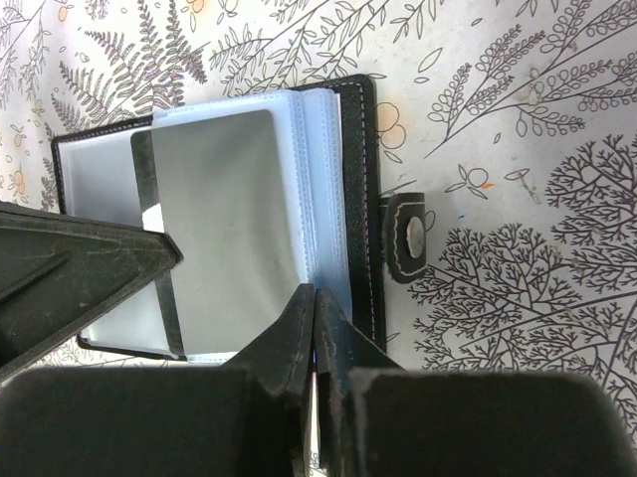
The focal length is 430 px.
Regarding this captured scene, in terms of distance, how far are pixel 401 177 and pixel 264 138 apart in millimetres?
50

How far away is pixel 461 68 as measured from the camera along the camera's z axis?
0.129 m

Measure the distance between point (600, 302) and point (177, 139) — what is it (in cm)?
15.1

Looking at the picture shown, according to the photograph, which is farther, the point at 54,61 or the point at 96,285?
the point at 54,61

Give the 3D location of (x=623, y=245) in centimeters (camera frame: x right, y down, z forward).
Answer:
(7.9, 0.2, 11.0)

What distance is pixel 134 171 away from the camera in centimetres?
17.8

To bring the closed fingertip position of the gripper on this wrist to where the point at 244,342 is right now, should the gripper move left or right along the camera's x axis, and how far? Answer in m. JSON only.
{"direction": "left", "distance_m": 0.028}

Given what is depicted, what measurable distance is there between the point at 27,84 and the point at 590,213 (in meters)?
0.309

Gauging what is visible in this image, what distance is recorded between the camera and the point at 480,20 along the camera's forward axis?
126 mm

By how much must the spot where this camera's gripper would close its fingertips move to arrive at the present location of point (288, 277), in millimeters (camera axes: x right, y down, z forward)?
(-10, -6, 6)

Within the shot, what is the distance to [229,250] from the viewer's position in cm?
16.3

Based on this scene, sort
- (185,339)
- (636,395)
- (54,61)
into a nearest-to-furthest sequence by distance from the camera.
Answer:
(636,395), (185,339), (54,61)

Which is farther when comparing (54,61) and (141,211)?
(54,61)

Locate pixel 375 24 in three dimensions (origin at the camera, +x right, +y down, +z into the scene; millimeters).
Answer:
(19, -71, 143)

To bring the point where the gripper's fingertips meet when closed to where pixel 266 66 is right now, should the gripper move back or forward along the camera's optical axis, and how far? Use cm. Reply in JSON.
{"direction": "forward", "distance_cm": 1.8}

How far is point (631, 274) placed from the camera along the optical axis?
0.110 meters

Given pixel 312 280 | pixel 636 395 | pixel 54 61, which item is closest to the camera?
pixel 636 395

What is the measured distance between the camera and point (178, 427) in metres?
0.031

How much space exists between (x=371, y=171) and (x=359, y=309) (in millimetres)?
47

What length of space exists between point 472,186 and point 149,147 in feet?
0.404

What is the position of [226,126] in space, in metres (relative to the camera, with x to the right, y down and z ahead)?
(-0.034, -0.041, 0.158)

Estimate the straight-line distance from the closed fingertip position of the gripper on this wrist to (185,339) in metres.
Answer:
0.067

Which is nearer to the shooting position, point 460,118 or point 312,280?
point 460,118

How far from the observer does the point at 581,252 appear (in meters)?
0.115

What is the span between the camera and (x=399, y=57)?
0.139 metres

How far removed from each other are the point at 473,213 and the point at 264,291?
0.257ft

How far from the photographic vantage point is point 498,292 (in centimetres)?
12.7
